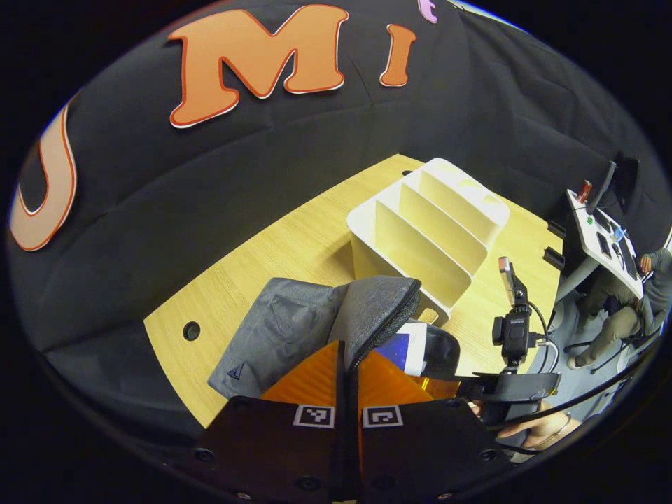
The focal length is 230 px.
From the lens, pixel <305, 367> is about 97 millimeters away.
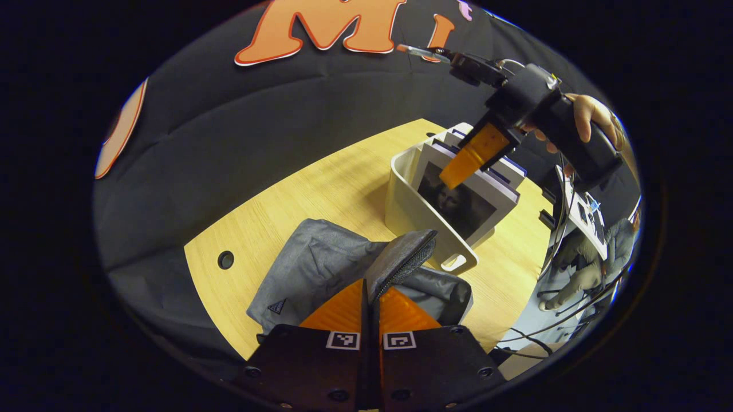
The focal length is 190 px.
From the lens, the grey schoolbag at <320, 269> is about 341 millimeters away.
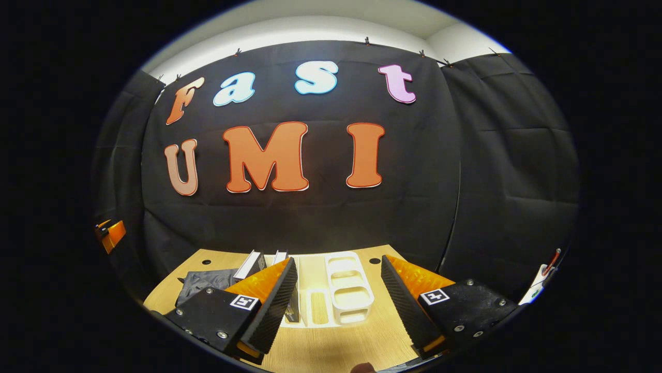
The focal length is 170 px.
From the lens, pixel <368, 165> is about 713 millimeters away.
